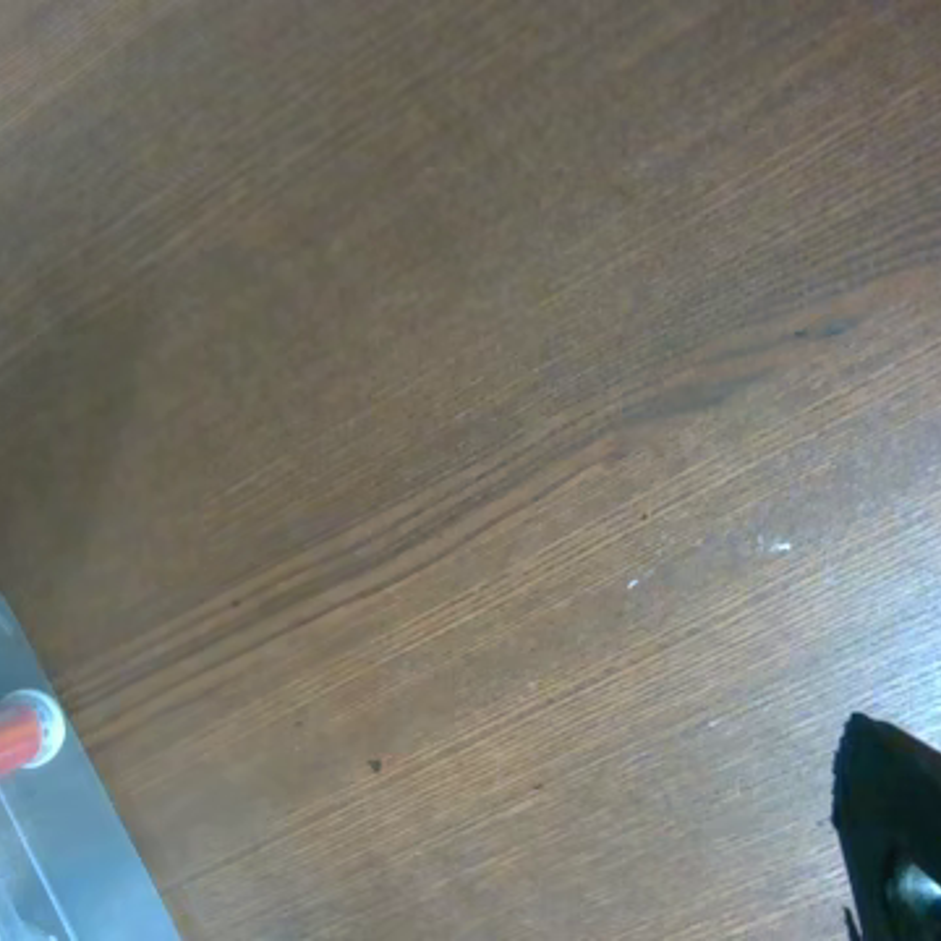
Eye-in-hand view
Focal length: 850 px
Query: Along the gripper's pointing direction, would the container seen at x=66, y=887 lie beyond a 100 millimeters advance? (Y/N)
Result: Y
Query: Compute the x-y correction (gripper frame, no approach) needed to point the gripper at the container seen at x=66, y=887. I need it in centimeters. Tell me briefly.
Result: The gripper should go 11.6 centimeters left and 21.2 centimeters down.
